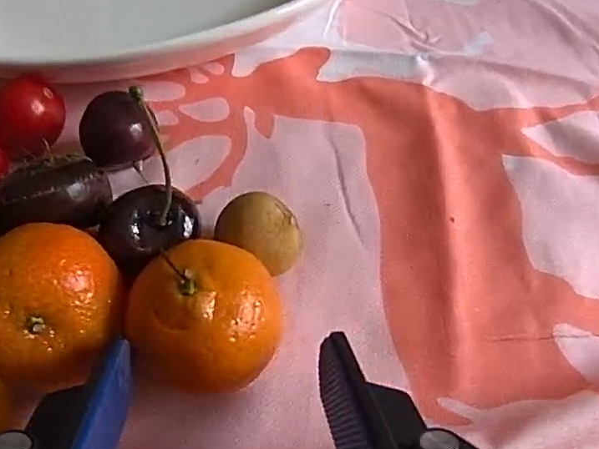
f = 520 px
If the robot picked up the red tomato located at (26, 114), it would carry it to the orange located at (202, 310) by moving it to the right in the frame.
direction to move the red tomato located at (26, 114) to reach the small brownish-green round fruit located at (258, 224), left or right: right
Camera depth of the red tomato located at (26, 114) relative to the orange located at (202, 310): farther.
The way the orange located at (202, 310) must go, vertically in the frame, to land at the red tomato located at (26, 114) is up.
